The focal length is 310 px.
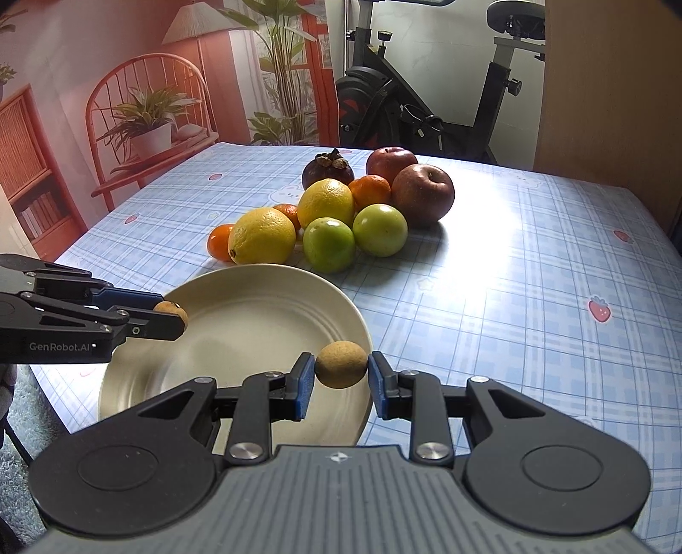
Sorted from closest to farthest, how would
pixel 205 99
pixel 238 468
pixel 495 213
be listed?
pixel 238 468, pixel 495 213, pixel 205 99

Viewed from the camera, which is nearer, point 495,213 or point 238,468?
point 238,468

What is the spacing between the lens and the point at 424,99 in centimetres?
123.1

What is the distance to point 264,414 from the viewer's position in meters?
0.073

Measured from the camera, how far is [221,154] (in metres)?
0.603

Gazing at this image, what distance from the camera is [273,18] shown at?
80.3cm

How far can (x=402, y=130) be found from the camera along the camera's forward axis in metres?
1.129

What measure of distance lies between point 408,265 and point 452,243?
0.056 meters

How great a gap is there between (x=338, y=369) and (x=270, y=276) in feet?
0.448

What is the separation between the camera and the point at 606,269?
0.792 ft

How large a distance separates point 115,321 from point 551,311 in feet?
1.004

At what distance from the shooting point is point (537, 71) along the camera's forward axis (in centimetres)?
78.9

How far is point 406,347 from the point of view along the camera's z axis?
21.7cm

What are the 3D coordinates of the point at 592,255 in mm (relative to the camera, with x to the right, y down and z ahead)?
(267, -30, 258)

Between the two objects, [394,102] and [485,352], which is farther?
[394,102]

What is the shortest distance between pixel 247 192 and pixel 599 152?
601 mm

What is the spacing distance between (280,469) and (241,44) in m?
1.162

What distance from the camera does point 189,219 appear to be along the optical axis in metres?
0.401

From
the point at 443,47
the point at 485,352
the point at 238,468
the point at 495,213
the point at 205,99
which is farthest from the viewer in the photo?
the point at 443,47

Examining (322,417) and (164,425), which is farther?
(322,417)

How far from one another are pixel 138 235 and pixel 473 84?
1.284m

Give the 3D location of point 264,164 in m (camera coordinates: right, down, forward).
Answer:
(-0.126, -0.205, 0.514)

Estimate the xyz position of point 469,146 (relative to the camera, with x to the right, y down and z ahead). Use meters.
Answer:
(0.431, -0.451, 0.925)
